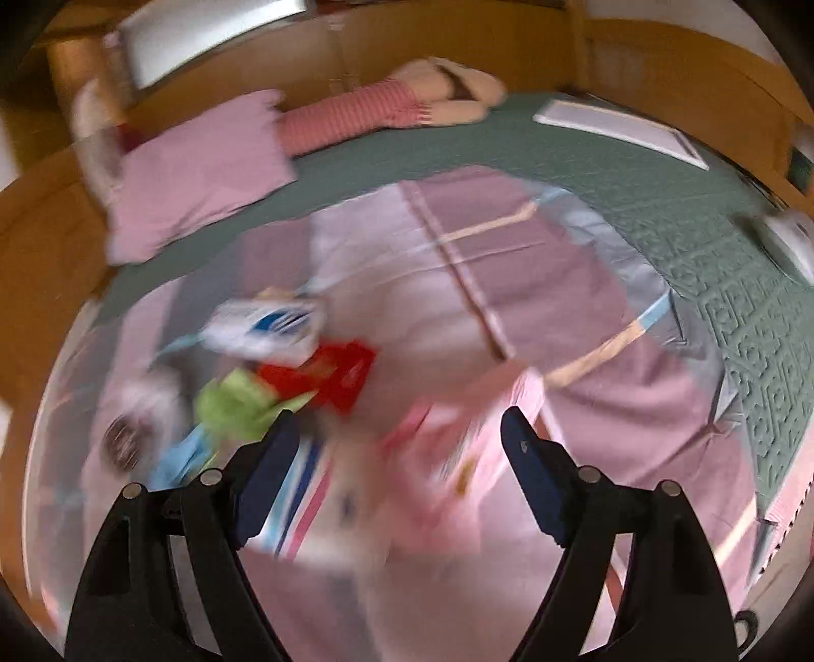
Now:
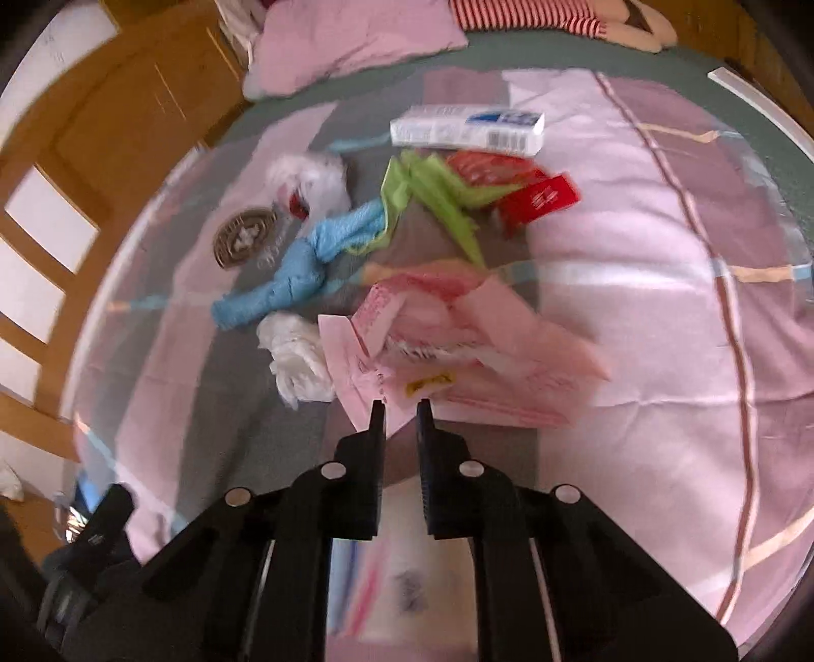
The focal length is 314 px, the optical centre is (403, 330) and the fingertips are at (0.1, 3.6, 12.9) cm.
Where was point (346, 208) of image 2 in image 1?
[184, 427]
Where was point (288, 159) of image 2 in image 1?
[131, 386]
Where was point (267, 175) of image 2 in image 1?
[123, 395]
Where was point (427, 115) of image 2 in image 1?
[228, 321]
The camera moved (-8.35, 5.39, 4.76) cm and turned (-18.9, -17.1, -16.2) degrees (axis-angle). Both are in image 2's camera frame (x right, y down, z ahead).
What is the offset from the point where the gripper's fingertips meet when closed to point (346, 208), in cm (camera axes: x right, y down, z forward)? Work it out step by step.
In image 1: (184, 427)
Lens distortion: too large to triangulate
Estimated depth ≈ 24.3 cm
Right of the camera ≈ -4.7 cm
Down from the camera ≈ -10.1 cm
Offset = (right, down, depth) - fingertips = (-4.7, -10.1, 24.3) - (0.1, 3.6, 12.9) = (-4.8, -13.7, 11.4) cm
Between the fingers? no
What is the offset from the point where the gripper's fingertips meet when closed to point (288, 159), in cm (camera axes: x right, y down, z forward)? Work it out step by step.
In image 1: (131, 386)
Lens distortion: too large to triangulate
Estimated depth ≈ 22.6 cm
Right of the camera ≈ -9.8 cm
Down from the camera ≈ -14.6 cm
Offset = (right, down, depth) - fingertips = (-9.8, -14.6, 22.6) - (0.1, 3.6, 12.9) = (-9.9, -18.2, 9.7) cm
Between the fingers? no
